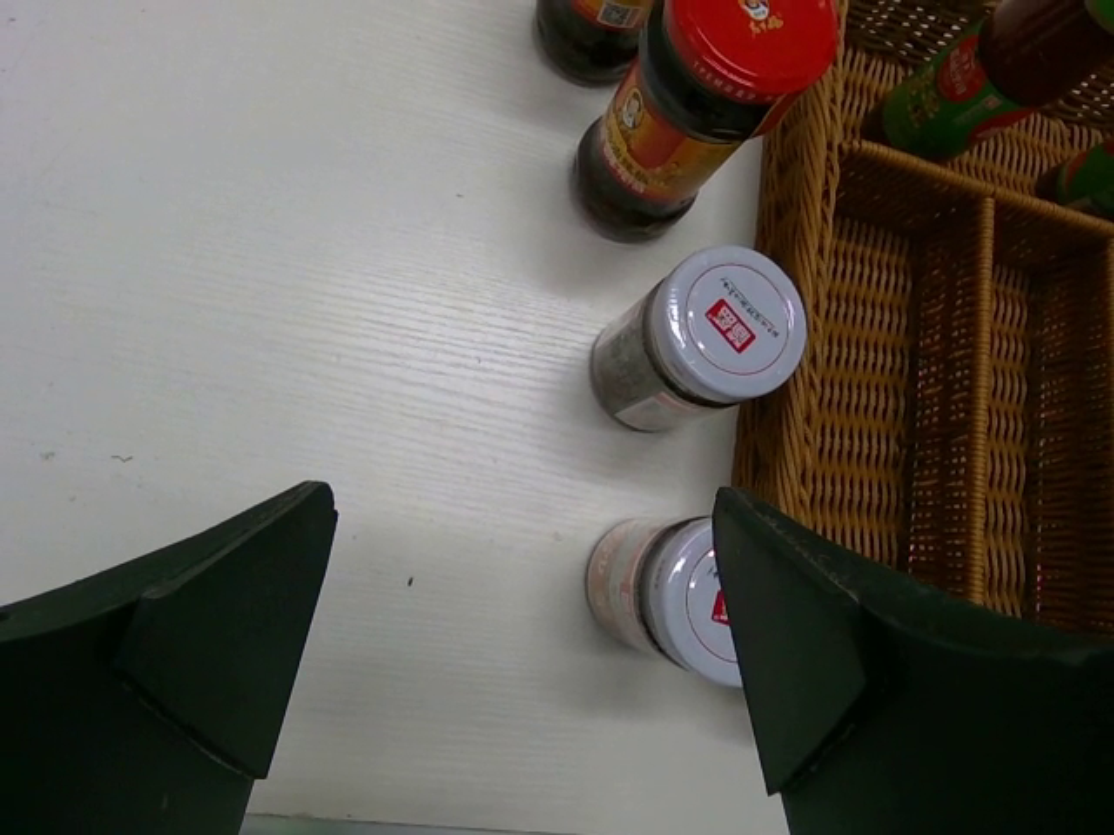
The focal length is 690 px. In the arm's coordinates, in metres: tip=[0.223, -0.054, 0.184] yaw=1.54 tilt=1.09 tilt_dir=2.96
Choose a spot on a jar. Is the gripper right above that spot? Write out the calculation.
Jar: pixel (714, 340)
Where the gripper would land: (431, 527)
Gap right in the image ≈ 0.093 m
Gap up in the image ≈ 0.067 m
Image right, in the arm's axes = (cos(yaw), sin(yaw)) = (cos(1.54), sin(1.54)) = (0.031, 1.000)
Image up, in the arm's axes = (-sin(yaw), cos(yaw)) = (-1.000, 0.031)
Move = gap right × image right + gap up × image up = 0.093 × (0.031, 1.000) + 0.067 × (-1.000, 0.031) = (-0.064, 0.095) m
Goal = tip + move = (0.223, -0.054) + (-0.064, 0.095) = (0.159, 0.041) m
Length of the move = √((-0.064)² + 0.095²) = 0.115 m
Lined up (within 0.02 m)? 0.115 ≥ 0.02, so no
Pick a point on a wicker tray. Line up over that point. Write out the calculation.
Wicker tray: pixel (937, 435)
Where the gripper would land: (431, 527)
Gap right in the image ≈ 0.254 m
Gap up in the image ≈ 0.048 m
Image right, in the arm's axes = (cos(yaw), sin(yaw)) = (cos(1.54), sin(1.54)) = (0.031, 1.000)
Image up, in the arm's axes = (-sin(yaw), cos(yaw)) = (-1.000, 0.031)
Move = gap right × image right + gap up × image up = 0.254 × (0.031, 1.000) + 0.048 × (-1.000, 0.031) = (-0.040, 0.255) m
Goal = tip + move = (0.223, -0.054) + (-0.040, 0.255) = (0.183, 0.201) m
Length of the move = √((-0.040)² + 0.255²) = 0.258 m
Lined up to begin with (within 0.02 m)? 0.258 ≥ 0.02, so no
